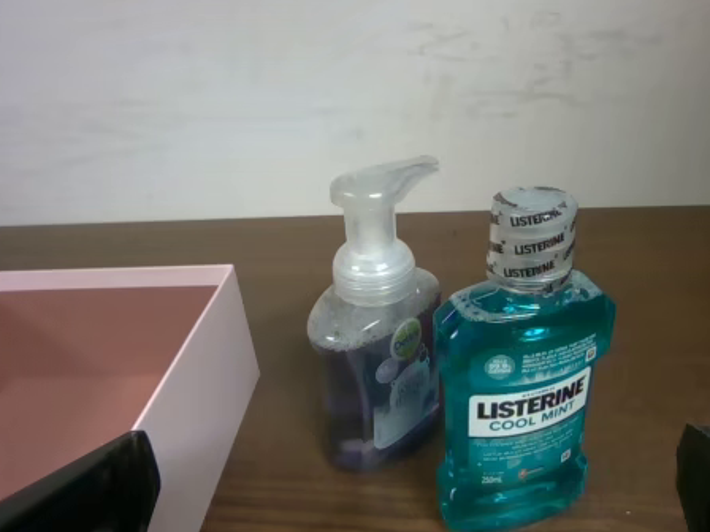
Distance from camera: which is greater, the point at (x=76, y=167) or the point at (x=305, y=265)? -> As for the point at (x=76, y=167) and the point at (x=305, y=265), the farther away is the point at (x=76, y=167).
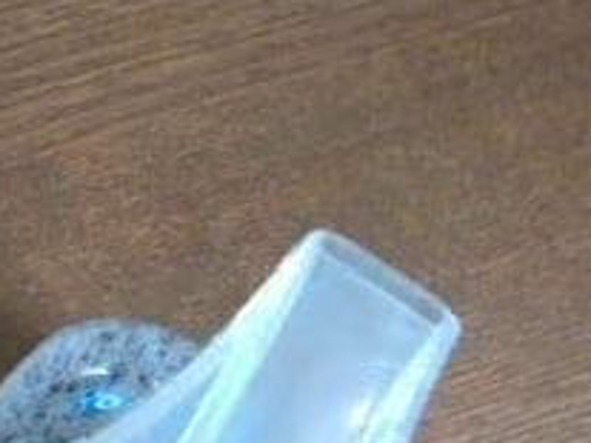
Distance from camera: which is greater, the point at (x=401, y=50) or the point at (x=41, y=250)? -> As for the point at (x=401, y=50) and the point at (x=41, y=250), the farther away is the point at (x=401, y=50).
